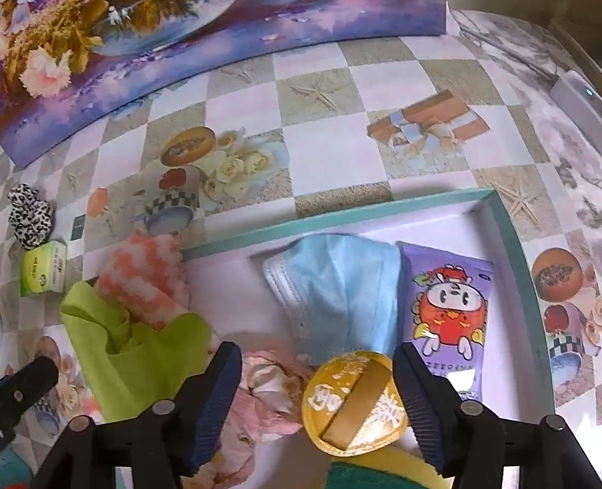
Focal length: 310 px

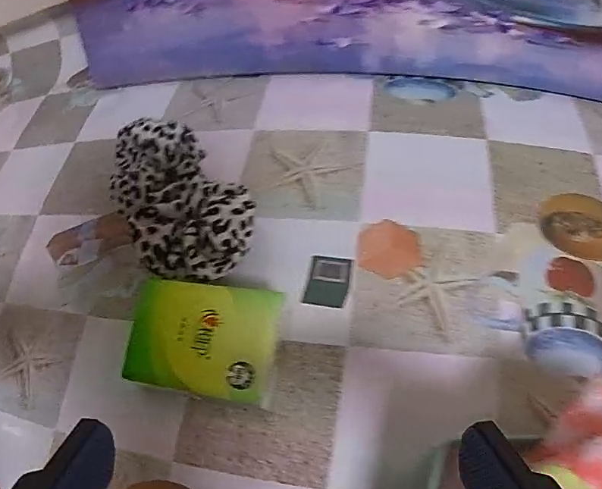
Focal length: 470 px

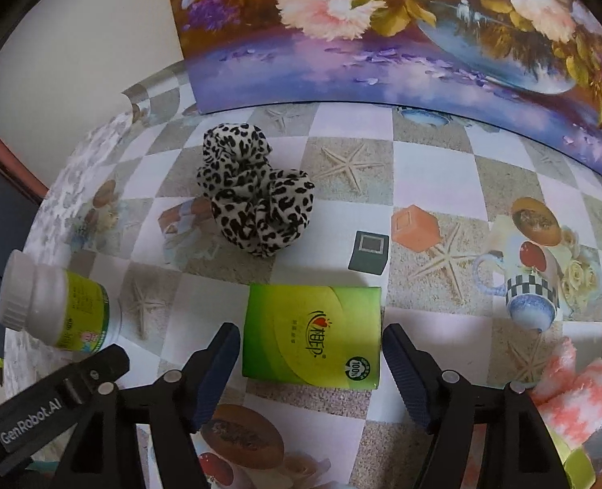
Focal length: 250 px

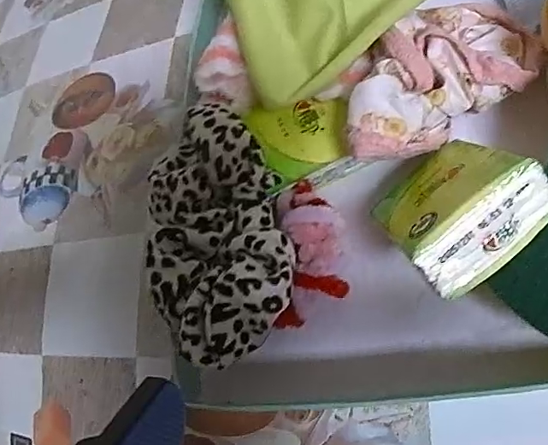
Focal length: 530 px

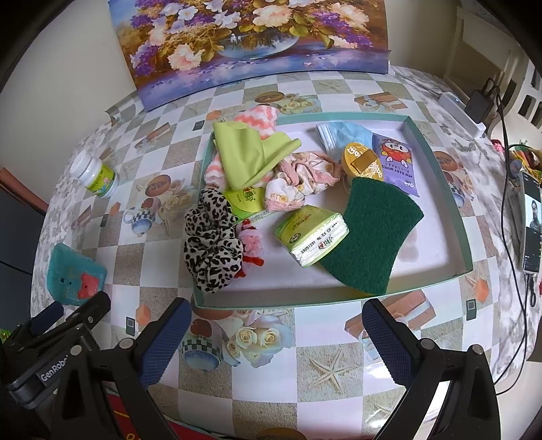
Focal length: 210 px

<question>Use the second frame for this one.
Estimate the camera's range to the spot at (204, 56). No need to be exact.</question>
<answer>29 cm</answer>
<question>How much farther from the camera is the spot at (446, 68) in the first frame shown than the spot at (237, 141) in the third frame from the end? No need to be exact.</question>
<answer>9 cm</answer>
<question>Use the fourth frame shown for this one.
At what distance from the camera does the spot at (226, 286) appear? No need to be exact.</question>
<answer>17 cm</answer>
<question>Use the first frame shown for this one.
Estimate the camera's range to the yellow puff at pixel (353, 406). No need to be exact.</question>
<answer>12 cm</answer>
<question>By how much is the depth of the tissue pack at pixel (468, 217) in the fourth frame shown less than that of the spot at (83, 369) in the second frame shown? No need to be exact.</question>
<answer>7 cm</answer>
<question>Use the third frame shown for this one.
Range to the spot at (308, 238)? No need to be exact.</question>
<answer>15 cm</answer>
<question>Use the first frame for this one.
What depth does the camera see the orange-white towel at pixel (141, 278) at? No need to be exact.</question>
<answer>15 cm</answer>
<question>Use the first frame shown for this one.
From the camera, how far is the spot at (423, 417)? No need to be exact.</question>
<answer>7 cm</answer>
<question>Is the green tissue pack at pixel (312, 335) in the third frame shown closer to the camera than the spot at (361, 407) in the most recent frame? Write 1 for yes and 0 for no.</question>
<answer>1</answer>
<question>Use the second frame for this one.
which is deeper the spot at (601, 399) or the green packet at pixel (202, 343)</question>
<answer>the green packet at pixel (202, 343)</answer>
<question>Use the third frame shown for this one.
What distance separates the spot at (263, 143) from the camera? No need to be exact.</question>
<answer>14 cm</answer>
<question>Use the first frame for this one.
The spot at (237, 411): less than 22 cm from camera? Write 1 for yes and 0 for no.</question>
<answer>1</answer>
